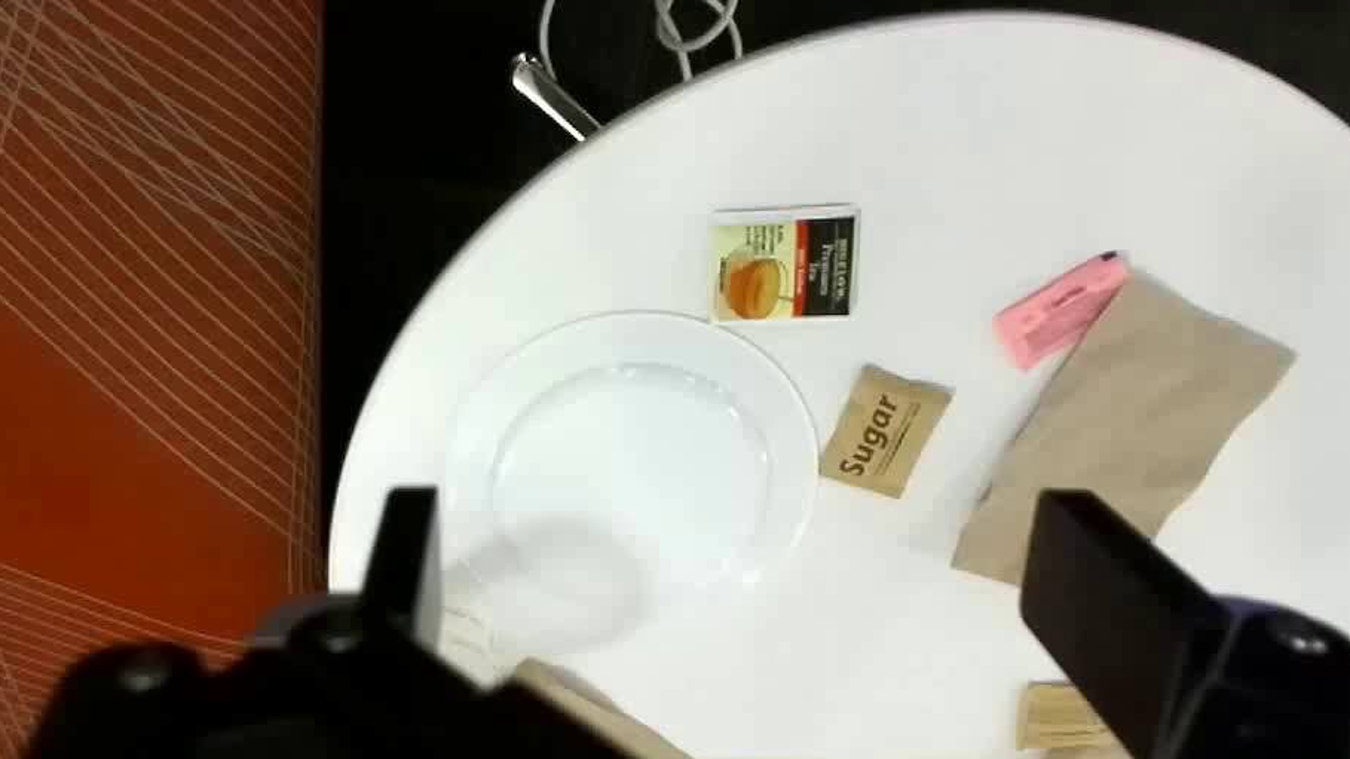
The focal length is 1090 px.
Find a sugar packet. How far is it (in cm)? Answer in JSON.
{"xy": [884, 432], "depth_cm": 53.7}
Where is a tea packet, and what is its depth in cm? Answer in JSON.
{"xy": [784, 263], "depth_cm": 49.6}
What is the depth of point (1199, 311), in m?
0.514
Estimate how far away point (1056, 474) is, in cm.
54.9
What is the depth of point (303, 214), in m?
0.812
